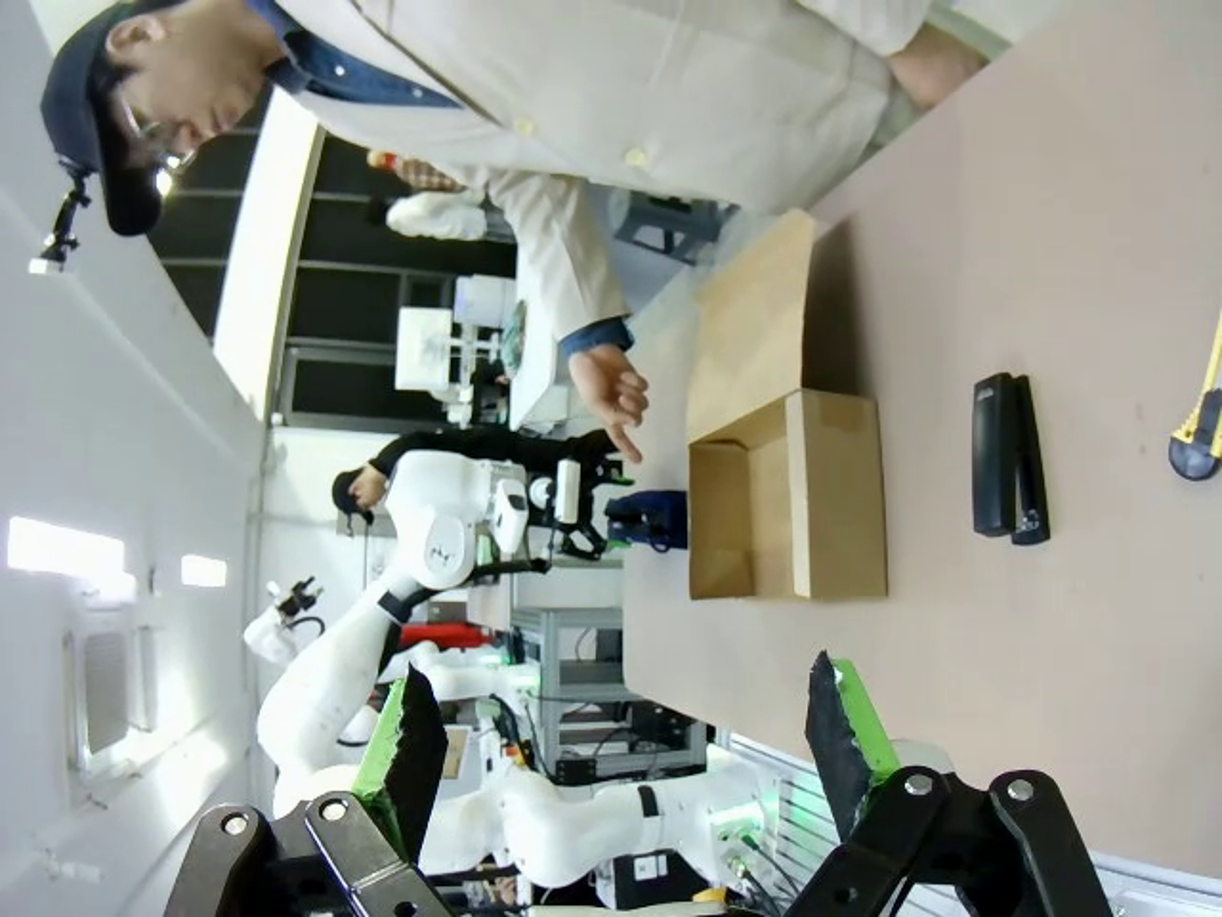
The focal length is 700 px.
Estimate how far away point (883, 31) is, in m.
0.500
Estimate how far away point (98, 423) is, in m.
2.419
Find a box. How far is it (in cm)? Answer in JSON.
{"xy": [821, 549], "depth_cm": 56.6}
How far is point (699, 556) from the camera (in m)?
0.785
